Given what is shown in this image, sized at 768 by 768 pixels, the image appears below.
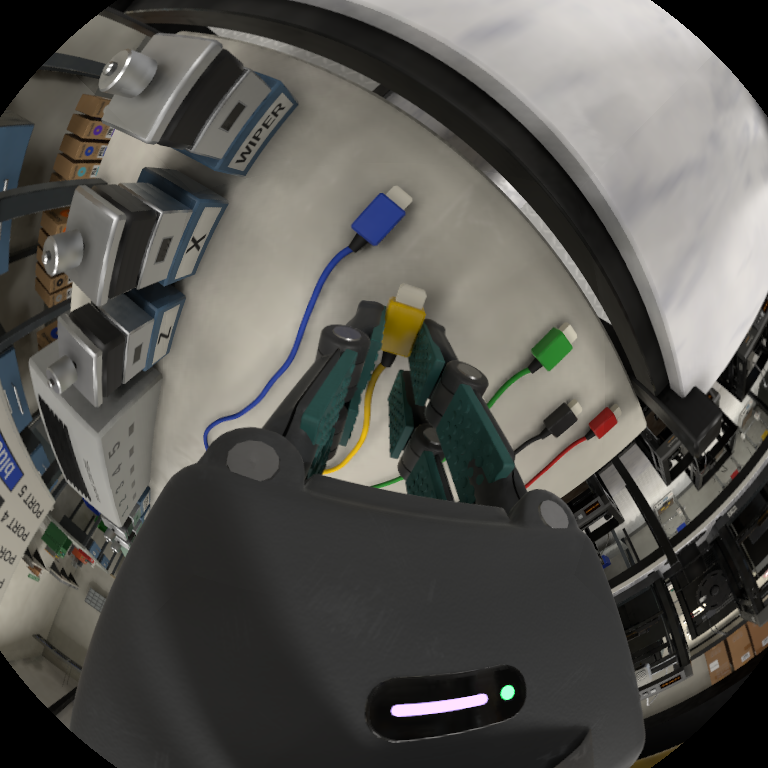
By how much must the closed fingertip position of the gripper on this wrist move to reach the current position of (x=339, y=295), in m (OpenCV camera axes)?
(-0.027, -0.045, 0.025)

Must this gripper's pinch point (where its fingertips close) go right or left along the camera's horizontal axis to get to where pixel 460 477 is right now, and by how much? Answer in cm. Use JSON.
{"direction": "right", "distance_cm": 2.0}

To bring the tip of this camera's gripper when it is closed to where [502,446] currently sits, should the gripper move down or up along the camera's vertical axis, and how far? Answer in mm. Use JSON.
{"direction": "down", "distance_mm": 20}

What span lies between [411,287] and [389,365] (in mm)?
40

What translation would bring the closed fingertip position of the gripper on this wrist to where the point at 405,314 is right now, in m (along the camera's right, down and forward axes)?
(0.008, -0.025, -0.009)

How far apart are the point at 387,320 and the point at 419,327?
0.048 feet

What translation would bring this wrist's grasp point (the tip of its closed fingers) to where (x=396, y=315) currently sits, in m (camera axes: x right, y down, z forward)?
(0.004, -0.025, -0.008)

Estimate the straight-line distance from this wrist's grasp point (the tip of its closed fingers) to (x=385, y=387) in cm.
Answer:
5.7

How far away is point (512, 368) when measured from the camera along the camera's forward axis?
175 mm

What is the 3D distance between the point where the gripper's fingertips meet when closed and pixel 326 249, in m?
0.077

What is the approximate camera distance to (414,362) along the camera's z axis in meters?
0.120

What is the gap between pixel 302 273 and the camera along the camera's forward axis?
0.147 meters

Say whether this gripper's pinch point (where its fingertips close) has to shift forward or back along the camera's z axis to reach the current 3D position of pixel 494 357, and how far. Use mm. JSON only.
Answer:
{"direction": "forward", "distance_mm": 43}

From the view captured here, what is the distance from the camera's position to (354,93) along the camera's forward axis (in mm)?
92

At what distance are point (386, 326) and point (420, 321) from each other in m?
0.015

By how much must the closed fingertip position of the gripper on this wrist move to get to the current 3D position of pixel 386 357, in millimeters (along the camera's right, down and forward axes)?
(0, -7, 6)

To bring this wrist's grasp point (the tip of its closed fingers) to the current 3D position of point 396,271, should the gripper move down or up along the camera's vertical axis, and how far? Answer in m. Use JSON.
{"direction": "up", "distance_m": 0.057}

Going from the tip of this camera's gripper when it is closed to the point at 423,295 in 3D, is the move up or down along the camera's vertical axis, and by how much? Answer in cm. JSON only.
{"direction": "up", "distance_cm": 3.3}

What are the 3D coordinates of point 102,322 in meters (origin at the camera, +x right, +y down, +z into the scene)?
(-0.152, -0.033, 0.095)

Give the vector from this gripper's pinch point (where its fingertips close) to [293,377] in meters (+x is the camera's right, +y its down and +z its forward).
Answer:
(-0.062, 0.001, 0.054)
